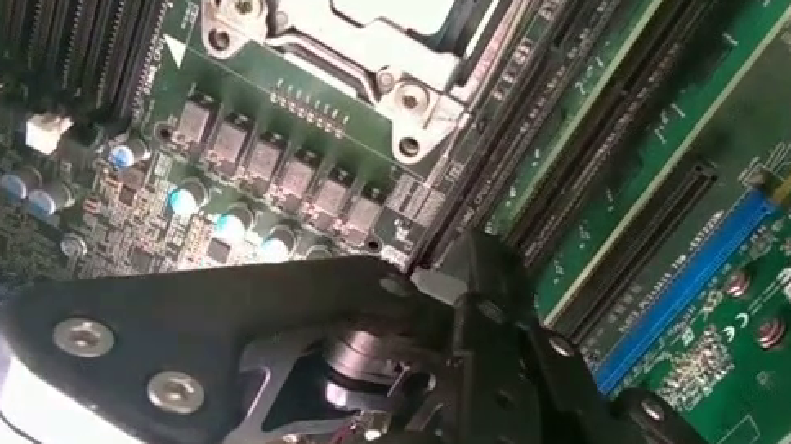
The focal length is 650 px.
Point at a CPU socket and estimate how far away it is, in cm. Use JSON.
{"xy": [397, 7], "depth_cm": 15.2}
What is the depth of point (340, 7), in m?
0.154
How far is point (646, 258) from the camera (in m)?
0.181
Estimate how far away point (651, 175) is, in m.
0.163
